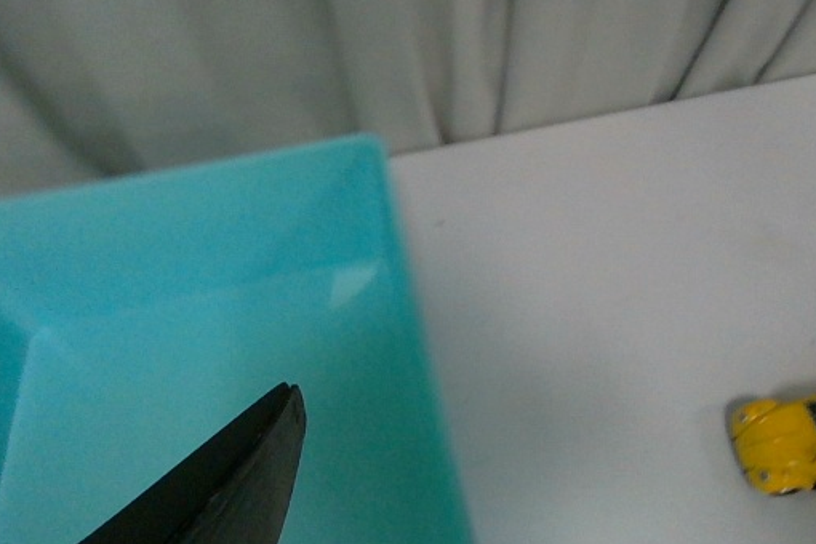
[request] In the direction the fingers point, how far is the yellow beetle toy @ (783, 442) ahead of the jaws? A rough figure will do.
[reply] About 157 mm, forward only.
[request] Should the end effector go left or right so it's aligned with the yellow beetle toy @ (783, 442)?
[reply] Right for the yellow beetle toy @ (783, 442).
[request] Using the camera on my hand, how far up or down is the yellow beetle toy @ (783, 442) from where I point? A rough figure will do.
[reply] 178 mm down relative to the gripper axis.
